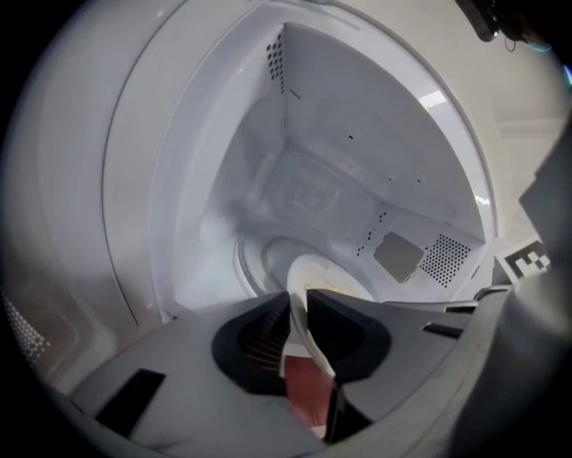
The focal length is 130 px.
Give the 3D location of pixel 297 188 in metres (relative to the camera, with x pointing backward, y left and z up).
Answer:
(-0.295, -0.012, 0.085)

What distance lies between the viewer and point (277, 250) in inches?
7.94

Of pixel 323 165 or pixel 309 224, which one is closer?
pixel 323 165

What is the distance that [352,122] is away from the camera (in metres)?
0.117

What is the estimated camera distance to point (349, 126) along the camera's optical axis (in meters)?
0.126

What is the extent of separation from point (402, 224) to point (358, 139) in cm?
19.4

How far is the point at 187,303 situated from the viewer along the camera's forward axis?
75mm

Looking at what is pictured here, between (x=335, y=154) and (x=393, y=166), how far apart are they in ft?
0.327

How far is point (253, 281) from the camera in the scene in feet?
0.417

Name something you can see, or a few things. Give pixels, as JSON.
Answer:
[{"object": "pale plate", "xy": [314, 267]}]

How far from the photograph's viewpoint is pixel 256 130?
116 millimetres

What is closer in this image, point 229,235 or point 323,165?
point 229,235

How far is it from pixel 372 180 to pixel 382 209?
4.19 inches

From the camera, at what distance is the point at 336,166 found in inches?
10.09

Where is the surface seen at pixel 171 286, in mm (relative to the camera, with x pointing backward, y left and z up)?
(-64, 76, -38)

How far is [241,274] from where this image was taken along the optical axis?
129 millimetres

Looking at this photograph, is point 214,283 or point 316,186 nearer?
point 214,283

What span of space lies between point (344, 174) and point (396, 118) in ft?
0.639
